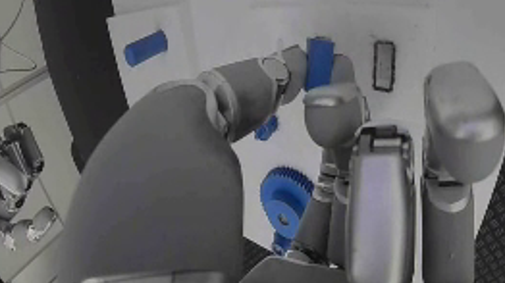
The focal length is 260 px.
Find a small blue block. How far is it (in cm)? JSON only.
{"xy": [155, 43], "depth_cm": 19.9}
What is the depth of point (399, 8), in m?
0.115
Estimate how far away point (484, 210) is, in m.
0.131
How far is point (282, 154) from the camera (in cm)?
20.3
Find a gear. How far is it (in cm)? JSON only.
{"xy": [284, 191], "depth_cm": 19.9}
